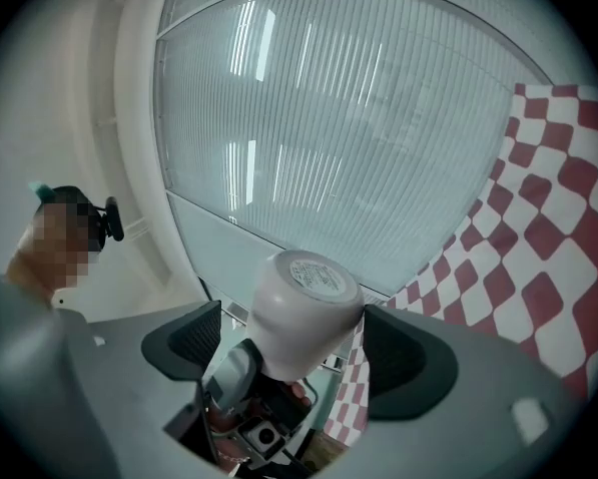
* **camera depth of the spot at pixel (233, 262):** 105 cm
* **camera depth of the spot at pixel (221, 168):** 63 cm
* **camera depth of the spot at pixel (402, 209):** 44 cm
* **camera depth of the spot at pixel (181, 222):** 110 cm
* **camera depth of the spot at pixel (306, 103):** 37 cm
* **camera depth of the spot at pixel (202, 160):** 65 cm
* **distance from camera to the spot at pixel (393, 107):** 29 cm
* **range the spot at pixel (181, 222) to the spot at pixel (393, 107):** 153 cm
